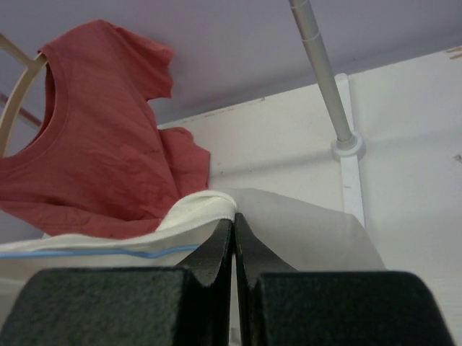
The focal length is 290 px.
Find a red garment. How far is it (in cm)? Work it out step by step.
Location: (99, 173)
Endpoints: (45, 115), (207, 176)
Span in the image = sqrt((207 - 45)**2 + (176 - 115)**2) = 173 px
True span ~ 31.9 cm
Depth = focal length * true span / span in the image = 290 * 31.9 / 173 = 53.5 cm
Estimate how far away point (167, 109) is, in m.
0.835
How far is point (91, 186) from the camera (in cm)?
50.4
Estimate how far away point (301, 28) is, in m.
0.337
